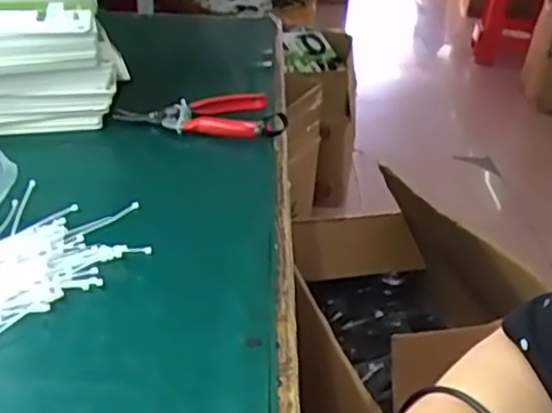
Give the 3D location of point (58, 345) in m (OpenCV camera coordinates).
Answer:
(-0.134, 0.086, 0.429)

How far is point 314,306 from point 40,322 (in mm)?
801

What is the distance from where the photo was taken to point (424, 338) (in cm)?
95.6

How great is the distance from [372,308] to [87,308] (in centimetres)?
106.5

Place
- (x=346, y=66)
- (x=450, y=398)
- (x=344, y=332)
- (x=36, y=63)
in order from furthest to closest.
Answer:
(x=346, y=66), (x=344, y=332), (x=36, y=63), (x=450, y=398)

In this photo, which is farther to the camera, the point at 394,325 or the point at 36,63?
the point at 394,325

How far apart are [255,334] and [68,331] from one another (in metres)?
0.119

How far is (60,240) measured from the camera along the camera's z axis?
0.515 metres

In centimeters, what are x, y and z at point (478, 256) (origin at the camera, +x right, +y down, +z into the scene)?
(43.9, 10.8, 152.2)

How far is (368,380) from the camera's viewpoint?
1.255 meters

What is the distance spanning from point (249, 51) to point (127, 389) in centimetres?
83.2

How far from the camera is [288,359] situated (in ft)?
1.416

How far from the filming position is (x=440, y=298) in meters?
1.487

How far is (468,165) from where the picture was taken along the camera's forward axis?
8.736 ft

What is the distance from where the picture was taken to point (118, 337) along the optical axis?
43.2 cm

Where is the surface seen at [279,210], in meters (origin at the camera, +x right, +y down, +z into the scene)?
(0.003, 0.003, 0.596)

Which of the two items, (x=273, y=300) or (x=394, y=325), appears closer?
(x=273, y=300)

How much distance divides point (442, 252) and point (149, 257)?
3.580 feet

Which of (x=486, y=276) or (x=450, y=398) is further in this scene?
(x=486, y=276)

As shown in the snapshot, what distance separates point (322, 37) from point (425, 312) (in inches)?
37.57

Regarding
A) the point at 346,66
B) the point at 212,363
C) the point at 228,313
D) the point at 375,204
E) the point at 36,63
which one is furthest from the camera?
the point at 375,204

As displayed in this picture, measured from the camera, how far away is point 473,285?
1512 mm

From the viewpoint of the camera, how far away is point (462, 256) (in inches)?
59.71
